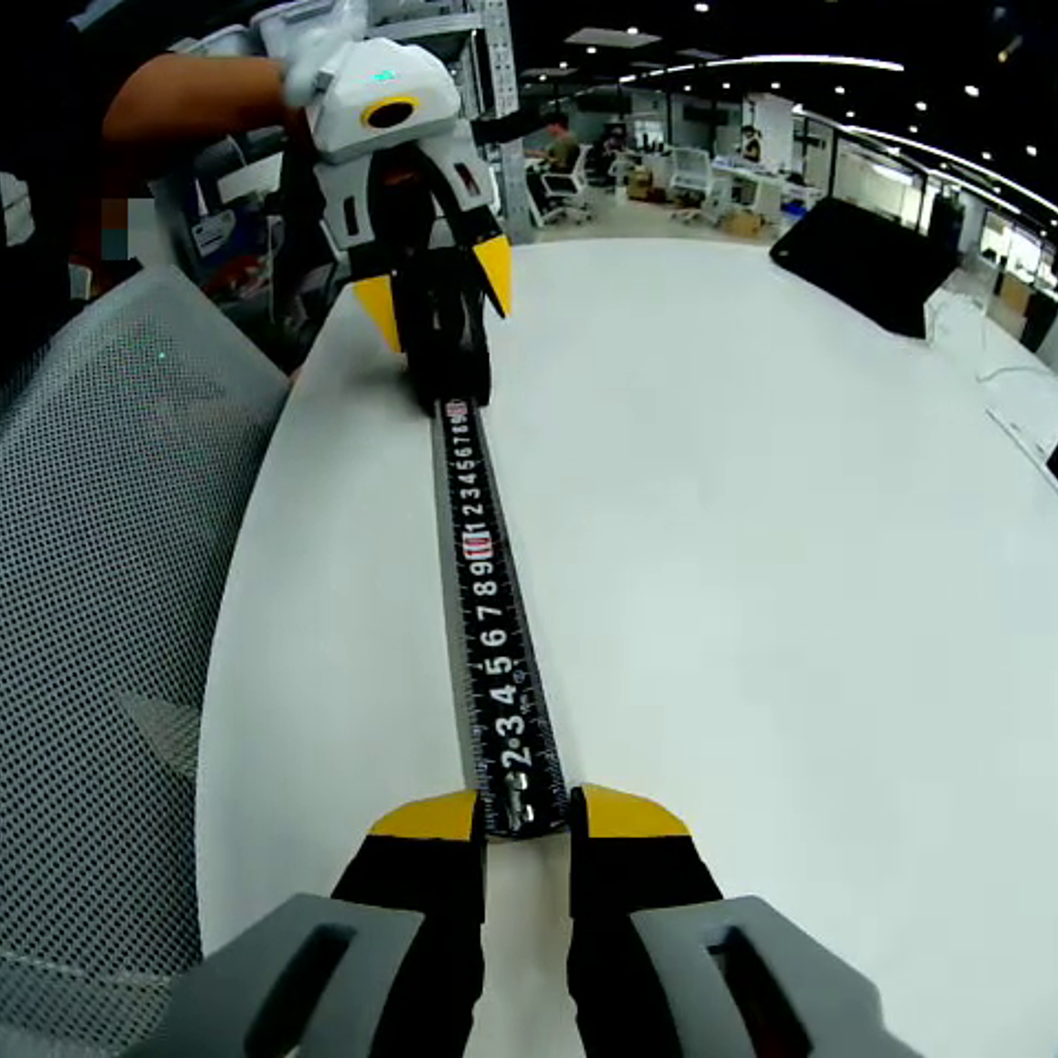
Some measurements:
The tape measure width? 0.026 m
In this picture, how far from the camera is the tape measure? 0.113 m
